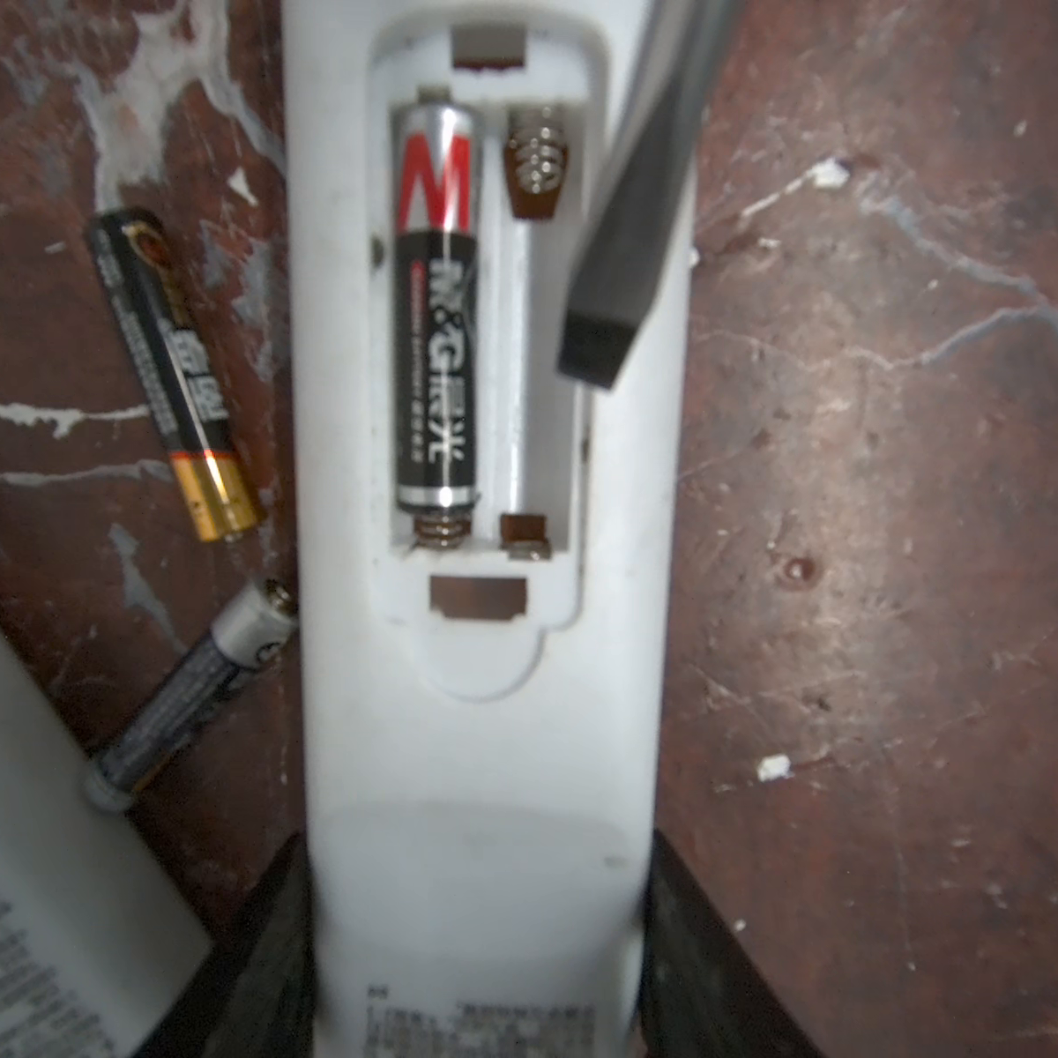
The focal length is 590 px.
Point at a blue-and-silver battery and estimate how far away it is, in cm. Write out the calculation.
Location: (251, 629)
Opposite edges: (96, 806), (287, 590)
Apparent size = sqrt((287 - 96)^2 + (806 - 590)^2) = 288 px
Physical size: about 4.5 cm
Depth = focal length * physical size / apparent size = 590 * 4.5 / 288 = 9.2 cm
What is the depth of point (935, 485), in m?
0.086
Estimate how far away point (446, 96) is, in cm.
6.5
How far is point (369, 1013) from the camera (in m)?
0.082
